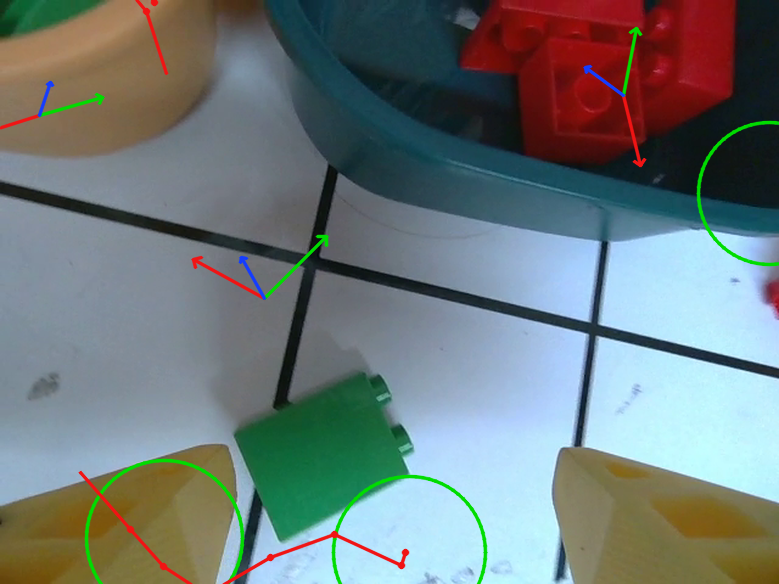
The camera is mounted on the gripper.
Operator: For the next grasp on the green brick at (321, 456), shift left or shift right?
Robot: Left, I think.
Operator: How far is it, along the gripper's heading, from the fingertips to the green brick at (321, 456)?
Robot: The green brick at (321, 456): 2.7cm.
